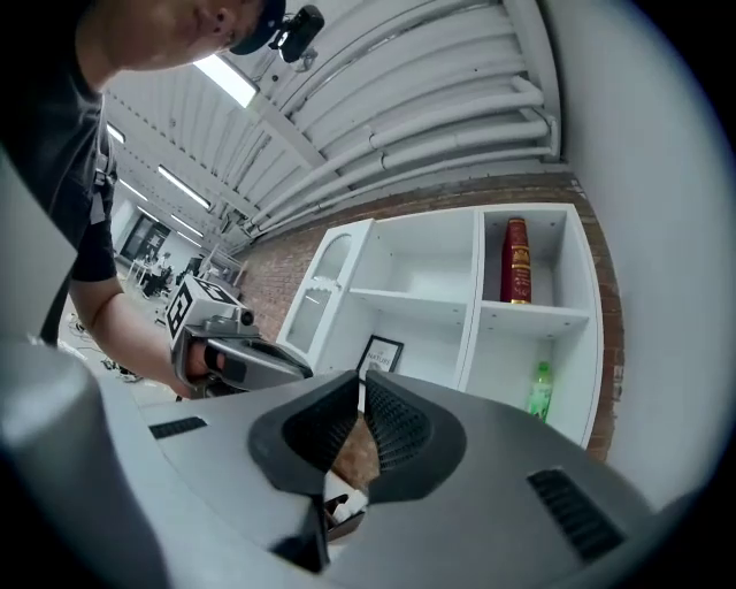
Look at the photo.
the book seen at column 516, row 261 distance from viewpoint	14.1 inches
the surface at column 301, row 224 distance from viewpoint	85.0 inches
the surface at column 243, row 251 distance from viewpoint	153.7 inches
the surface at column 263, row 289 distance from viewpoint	76.0 inches
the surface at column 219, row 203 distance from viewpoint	114.0 inches
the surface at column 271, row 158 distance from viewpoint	65.6 inches
